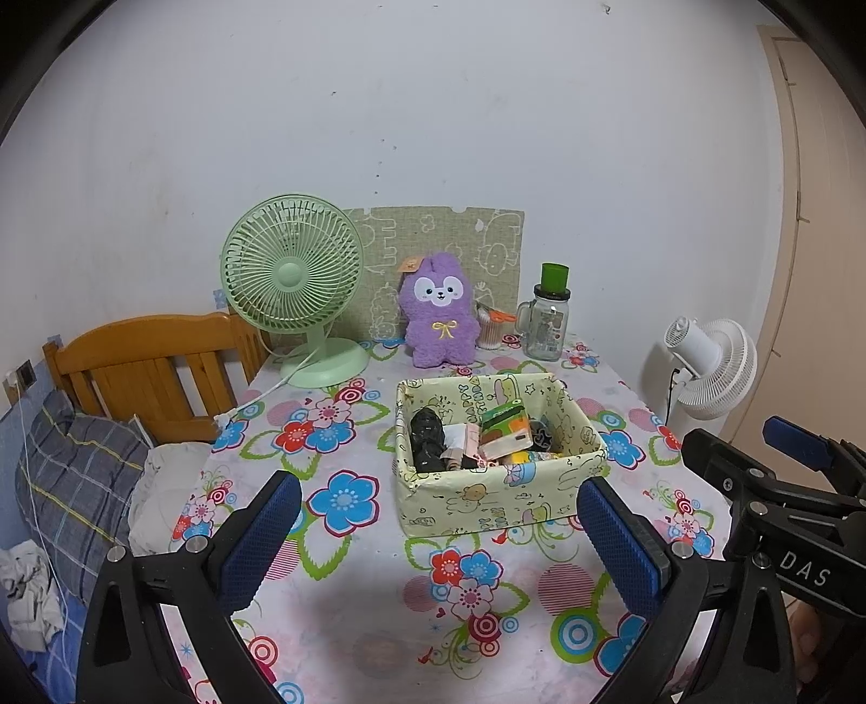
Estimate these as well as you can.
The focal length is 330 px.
Input: To shift a digital zoom from framing the purple plush to framing the white floor fan, which horizontal direction must the view pan in the image, left or right?
Output: Right.
Input: To help a person at the camera spot the purple plush, should I tell them it's right or left of the white floor fan?
Output: Left.
